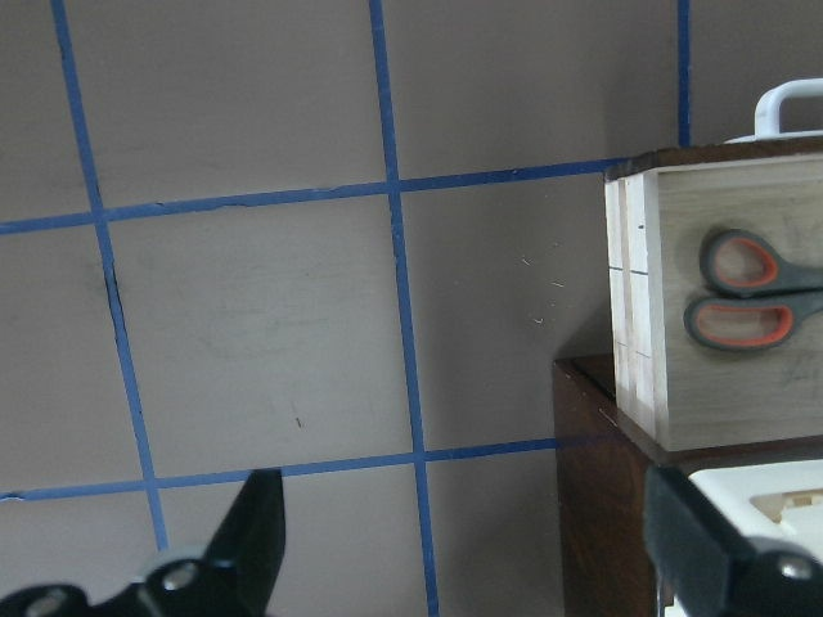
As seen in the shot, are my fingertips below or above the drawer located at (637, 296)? below
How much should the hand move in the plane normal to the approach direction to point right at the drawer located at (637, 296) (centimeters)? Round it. 13 centimeters right, 4 centimeters up
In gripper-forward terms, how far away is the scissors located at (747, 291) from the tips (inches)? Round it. 8 inches
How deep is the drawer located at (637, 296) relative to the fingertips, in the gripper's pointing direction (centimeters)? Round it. 22 centimeters
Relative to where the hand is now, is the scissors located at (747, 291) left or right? right
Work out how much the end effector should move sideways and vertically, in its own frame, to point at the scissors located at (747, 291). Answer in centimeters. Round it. 19 centimeters right, 5 centimeters up
